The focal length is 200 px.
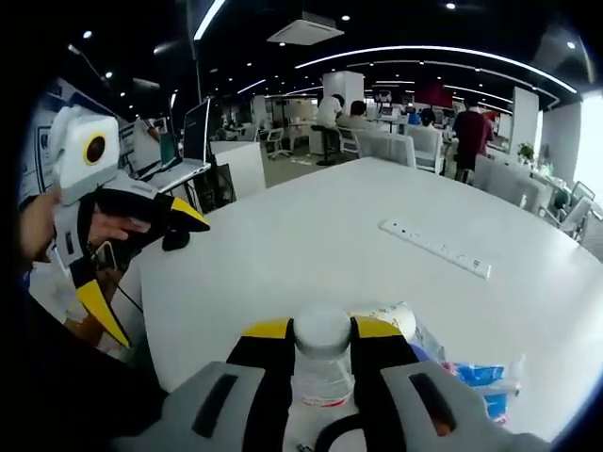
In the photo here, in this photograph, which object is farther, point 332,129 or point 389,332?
point 332,129

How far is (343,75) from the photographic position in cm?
399.7

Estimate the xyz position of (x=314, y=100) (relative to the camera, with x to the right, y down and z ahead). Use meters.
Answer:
(-0.119, -3.625, 4.707)

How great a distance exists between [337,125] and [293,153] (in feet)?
6.054

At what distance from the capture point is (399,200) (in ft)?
1.996

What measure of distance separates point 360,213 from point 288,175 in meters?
2.762

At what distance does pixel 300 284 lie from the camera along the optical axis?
0.349 meters

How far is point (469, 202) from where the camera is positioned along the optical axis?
0.586 metres

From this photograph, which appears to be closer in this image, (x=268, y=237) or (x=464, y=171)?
(x=268, y=237)

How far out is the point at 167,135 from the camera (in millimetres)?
1044

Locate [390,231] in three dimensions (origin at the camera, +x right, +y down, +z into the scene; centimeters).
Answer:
(17.8, 0.3, 46.9)

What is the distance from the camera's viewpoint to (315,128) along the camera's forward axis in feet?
11.011

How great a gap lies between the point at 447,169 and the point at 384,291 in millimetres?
2725

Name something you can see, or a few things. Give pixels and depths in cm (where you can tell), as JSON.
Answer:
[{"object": "small clear bottle", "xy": [321, 368]}, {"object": "long white power strip", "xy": [435, 247], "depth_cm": 40.6}, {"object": "white roll", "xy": [388, 316]}]

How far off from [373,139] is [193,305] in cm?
112.4

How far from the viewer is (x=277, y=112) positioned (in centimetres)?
483.0

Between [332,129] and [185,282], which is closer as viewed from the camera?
[185,282]

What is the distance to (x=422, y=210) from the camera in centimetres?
54.8
